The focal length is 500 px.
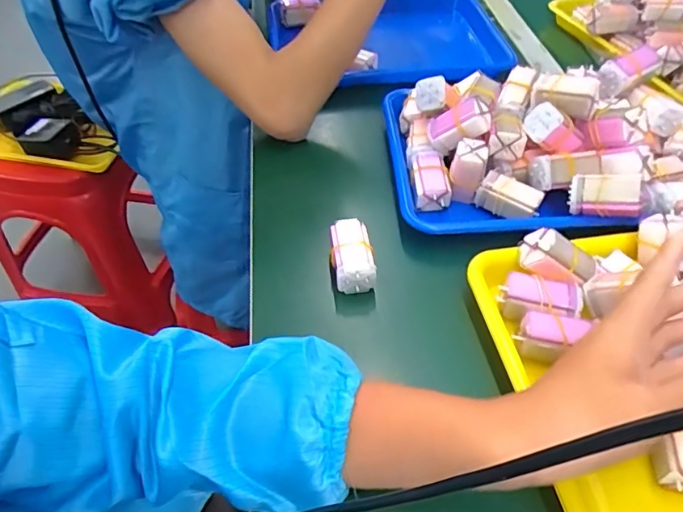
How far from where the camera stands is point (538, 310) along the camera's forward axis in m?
0.396

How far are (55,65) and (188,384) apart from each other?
58.6 cm

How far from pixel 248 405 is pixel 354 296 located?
173 mm

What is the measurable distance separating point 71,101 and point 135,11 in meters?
0.650

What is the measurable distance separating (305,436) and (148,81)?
0.547m

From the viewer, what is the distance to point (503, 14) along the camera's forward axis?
3.154 feet

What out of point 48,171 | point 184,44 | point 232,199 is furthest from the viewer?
point 48,171

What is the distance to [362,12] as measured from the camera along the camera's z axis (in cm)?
52.4

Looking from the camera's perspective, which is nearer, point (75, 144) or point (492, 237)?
point (492, 237)

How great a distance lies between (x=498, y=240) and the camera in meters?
0.486

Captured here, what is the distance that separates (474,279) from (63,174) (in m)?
0.861

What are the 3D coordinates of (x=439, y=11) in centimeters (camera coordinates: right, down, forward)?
(15.7, -39.2, 80.5)

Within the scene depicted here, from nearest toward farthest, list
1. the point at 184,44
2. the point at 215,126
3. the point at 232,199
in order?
the point at 184,44, the point at 215,126, the point at 232,199

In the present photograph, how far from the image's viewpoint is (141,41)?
0.587 metres

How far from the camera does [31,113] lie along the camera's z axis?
104.4 centimetres

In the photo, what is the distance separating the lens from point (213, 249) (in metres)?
0.884

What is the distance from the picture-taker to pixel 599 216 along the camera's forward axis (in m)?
0.467

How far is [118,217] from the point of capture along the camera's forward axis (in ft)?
3.480

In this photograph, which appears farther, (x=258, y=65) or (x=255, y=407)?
(x=258, y=65)

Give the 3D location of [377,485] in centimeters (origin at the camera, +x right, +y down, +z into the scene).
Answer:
(2.2, 14.0, 30.6)

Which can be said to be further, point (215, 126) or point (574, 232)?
point (215, 126)

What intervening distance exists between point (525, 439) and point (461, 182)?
0.948ft

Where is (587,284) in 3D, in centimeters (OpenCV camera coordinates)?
(20.1, 2.4, 40.7)
